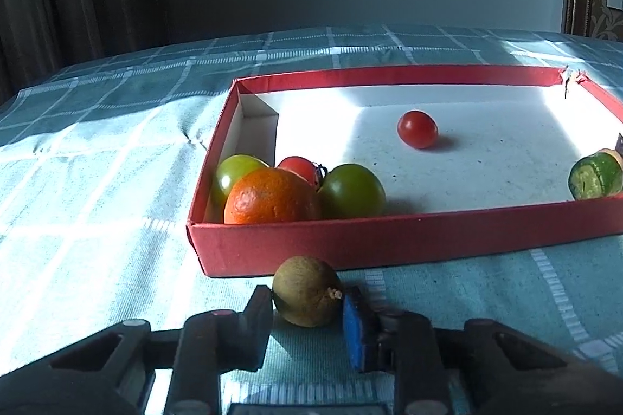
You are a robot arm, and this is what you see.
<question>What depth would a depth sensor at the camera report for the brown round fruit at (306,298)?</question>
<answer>140 mm</answer>
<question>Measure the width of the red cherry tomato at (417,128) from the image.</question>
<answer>29 mm</answer>
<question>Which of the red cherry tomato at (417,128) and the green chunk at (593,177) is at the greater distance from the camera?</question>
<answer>The red cherry tomato</answer>
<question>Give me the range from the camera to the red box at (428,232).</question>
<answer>173 mm</answer>
